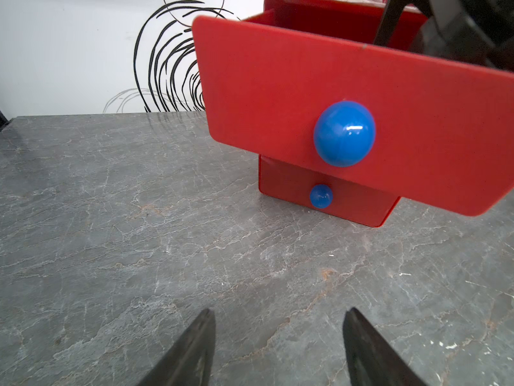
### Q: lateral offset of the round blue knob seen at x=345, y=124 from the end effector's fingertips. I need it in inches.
Around 1.2 inches right.

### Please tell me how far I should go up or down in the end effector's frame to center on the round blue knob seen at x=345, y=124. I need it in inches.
Shift 2.8 inches up.

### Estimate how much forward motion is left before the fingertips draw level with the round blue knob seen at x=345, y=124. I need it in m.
Still 0.040 metres.

